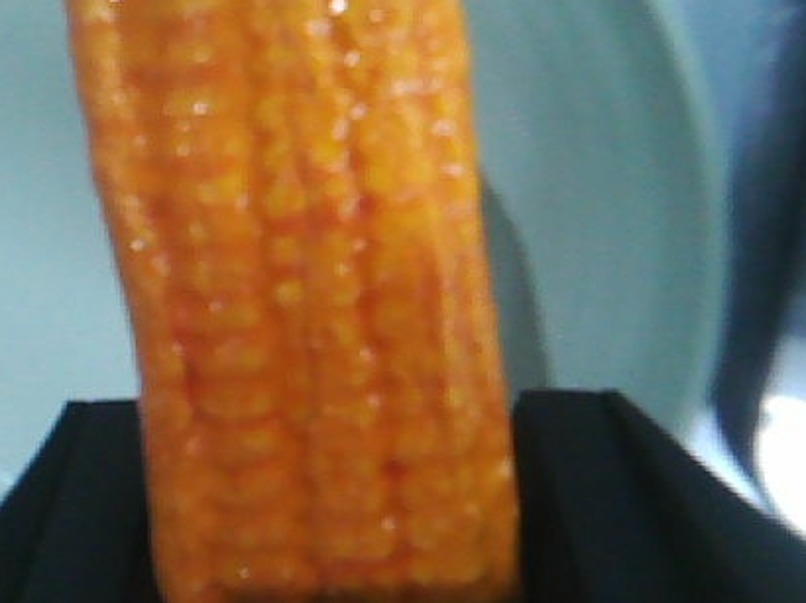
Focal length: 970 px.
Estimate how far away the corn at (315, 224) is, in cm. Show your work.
Actual span ≈ 3.3 cm
Opposite edges: (115, 246), (479, 206)
Span in the image = √((479 - 115)² + (246 - 206)²) = 366 px
Distance = focal length · actual span / span in the image = 970 · 3.3 / 366 = 8.7 cm
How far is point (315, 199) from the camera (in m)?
0.083
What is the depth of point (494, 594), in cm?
8.8
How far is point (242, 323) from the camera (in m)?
0.084
